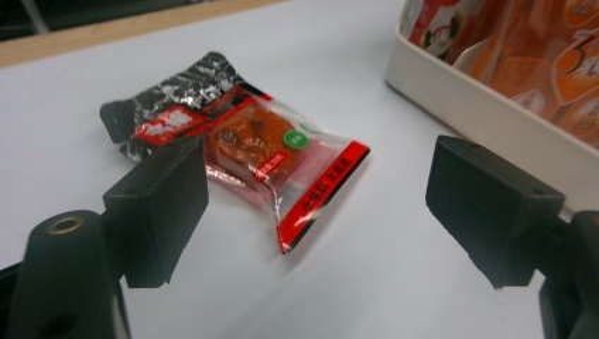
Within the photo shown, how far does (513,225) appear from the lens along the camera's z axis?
74 mm

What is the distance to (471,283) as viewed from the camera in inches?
7.08

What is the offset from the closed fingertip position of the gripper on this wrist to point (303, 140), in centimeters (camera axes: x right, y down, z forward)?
(-0.2, -1.5, 9.9)

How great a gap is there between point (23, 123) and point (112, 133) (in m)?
0.078

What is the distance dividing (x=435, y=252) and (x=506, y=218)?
0.414 feet

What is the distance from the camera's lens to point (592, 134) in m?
0.260

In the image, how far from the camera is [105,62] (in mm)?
261

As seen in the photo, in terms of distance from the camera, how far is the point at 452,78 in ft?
0.783

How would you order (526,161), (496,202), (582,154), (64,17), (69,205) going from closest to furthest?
(496,202), (69,205), (582,154), (526,161), (64,17)

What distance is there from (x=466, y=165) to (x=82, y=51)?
1.037 feet

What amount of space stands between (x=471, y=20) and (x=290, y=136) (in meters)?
0.185

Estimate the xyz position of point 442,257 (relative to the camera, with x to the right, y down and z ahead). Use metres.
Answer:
(0.088, 0.054, 0.188)

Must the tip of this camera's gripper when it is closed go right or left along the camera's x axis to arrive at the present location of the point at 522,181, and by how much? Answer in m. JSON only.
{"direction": "right", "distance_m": 0.051}

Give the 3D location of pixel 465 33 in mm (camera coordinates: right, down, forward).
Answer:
(141, -116, 258)

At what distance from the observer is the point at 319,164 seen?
203mm

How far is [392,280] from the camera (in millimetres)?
174

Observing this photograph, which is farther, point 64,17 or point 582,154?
point 64,17

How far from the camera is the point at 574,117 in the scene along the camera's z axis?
0.246 m

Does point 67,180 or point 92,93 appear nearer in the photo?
point 67,180

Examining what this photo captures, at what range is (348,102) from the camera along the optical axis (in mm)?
274

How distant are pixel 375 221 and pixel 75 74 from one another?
0.260 metres

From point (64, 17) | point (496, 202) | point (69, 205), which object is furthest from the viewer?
point (64, 17)

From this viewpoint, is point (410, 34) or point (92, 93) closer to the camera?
point (92, 93)

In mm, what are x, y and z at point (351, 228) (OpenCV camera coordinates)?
(32, 36, 192)

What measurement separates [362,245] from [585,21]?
0.207m

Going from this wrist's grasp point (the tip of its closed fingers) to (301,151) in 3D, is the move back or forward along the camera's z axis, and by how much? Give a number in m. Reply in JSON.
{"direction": "forward", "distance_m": 0.094}

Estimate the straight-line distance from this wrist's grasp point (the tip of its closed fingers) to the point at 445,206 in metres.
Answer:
0.046
